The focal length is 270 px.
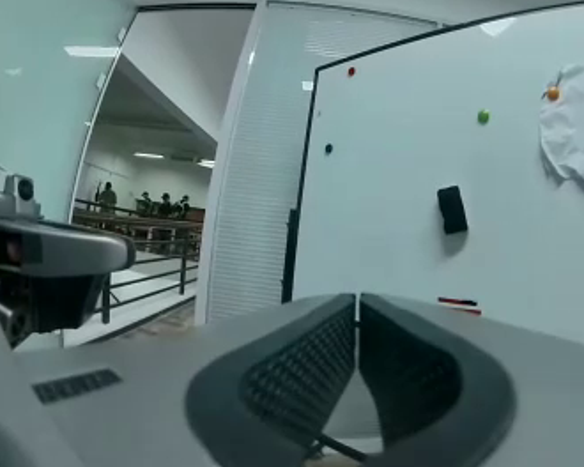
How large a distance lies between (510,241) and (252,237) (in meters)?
1.07

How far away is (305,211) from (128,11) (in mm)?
2263

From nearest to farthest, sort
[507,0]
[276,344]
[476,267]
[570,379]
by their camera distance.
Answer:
[570,379] < [276,344] < [476,267] < [507,0]

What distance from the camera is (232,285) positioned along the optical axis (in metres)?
1.31

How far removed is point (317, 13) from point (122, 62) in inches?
65.02

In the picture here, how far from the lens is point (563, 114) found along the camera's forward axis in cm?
37.6

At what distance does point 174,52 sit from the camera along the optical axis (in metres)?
2.08

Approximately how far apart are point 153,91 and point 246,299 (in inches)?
85.27

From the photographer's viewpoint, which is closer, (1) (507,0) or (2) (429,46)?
(2) (429,46)

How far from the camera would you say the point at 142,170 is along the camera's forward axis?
4156mm

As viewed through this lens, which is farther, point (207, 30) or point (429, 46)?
point (207, 30)

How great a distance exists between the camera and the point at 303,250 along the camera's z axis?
0.94 m

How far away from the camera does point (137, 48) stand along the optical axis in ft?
5.99

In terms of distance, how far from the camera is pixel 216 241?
52.28 inches

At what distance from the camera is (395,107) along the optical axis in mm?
719

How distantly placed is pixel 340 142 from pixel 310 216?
276 millimetres

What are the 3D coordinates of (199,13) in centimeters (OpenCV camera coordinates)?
(-81.1, -161.7, 164.4)

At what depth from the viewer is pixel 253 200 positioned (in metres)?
1.33

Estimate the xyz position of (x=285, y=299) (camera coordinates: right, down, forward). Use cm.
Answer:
(-2.4, 23.0, 96.7)

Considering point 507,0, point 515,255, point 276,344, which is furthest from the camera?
point 507,0

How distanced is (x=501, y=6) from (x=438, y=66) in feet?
6.74

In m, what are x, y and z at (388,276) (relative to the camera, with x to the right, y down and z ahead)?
(0.251, 0.123, 0.698)

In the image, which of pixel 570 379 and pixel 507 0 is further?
pixel 507 0
